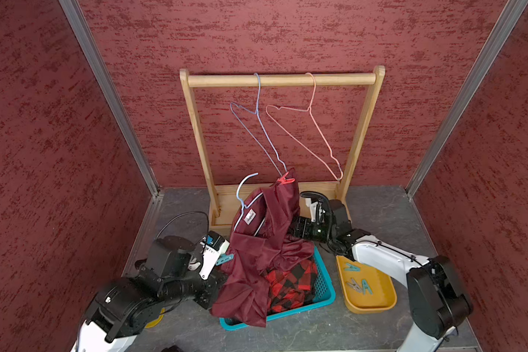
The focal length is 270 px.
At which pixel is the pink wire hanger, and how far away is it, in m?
(339, 180), 0.785 m
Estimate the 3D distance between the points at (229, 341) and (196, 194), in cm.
65.5
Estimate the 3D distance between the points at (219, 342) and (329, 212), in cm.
51.9
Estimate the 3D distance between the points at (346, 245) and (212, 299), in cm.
35.8
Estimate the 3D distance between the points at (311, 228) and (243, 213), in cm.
29.3
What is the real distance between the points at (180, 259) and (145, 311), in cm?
9.2
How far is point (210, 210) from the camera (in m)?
1.078
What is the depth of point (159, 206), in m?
1.173
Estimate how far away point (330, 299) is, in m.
0.802
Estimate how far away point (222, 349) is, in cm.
80.9
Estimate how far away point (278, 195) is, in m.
0.716
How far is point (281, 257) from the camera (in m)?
0.854
